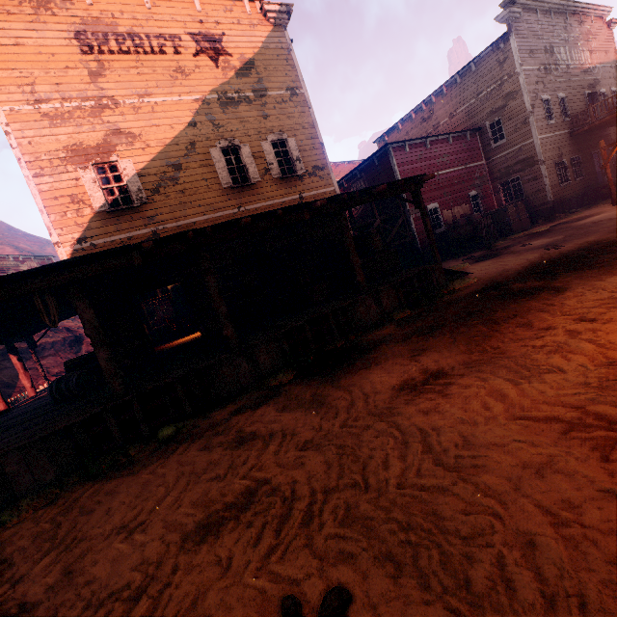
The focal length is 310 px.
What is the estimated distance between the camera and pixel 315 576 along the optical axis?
2.30 m

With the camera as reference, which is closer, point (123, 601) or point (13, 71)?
point (123, 601)

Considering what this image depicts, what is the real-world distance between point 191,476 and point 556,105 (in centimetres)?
2753

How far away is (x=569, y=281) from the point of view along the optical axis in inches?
272

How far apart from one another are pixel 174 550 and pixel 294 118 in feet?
44.9

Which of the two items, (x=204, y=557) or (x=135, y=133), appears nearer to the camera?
(x=204, y=557)

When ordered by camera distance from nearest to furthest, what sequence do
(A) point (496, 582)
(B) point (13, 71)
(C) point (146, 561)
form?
(A) point (496, 582)
(C) point (146, 561)
(B) point (13, 71)

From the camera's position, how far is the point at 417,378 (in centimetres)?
479

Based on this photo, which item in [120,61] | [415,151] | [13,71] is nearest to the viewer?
[13,71]

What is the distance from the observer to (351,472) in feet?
10.7

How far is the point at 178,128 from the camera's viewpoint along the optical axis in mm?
10414

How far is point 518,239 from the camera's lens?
1612cm

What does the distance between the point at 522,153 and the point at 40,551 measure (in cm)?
2591

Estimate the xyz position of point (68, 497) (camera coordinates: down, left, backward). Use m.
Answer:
(3.01, 3.81, -4.90)

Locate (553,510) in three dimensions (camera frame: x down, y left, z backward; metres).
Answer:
(1.43, -1.74, -2.19)

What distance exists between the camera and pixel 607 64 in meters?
22.9

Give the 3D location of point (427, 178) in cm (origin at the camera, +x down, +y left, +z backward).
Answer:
(-386, -355, -920)

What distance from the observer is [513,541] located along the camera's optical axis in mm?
2096

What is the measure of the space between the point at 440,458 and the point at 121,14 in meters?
14.6

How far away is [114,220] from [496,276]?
1205 centimetres

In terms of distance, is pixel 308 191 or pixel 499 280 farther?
pixel 308 191

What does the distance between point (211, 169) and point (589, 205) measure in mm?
22405

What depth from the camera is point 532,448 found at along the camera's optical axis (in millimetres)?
2752
